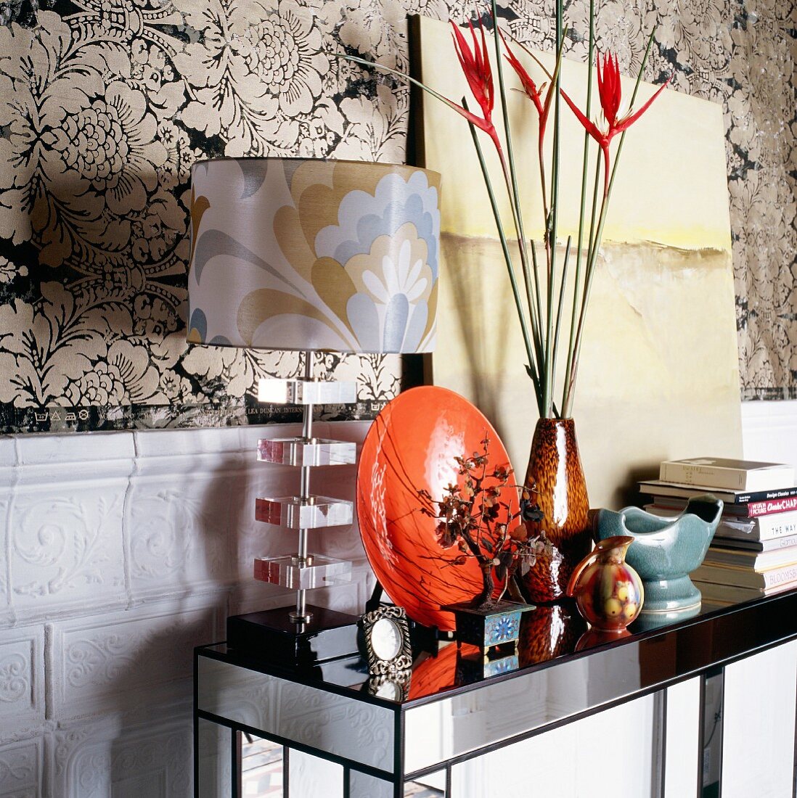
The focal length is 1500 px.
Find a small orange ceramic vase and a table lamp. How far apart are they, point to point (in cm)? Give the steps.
Small orange ceramic vase: at (607, 585), depth ≈ 217.8 cm
Table lamp: at (311, 305), depth ≈ 192.7 cm
Gap in the image plane ≈ 57.1 cm
Depth gap = 217.8 - 192.7 = 25.1 cm
Total distance = √(gap in the image plane² + depth gap²) = √(57.1² + 25.1²) = 62.4 cm
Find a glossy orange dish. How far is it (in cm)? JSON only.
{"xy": [398, 503], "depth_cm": 221.9}
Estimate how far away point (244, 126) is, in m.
2.261
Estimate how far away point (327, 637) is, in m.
2.050
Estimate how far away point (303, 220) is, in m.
1.923
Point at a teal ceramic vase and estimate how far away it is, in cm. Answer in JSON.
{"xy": [664, 553], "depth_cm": 227.5}
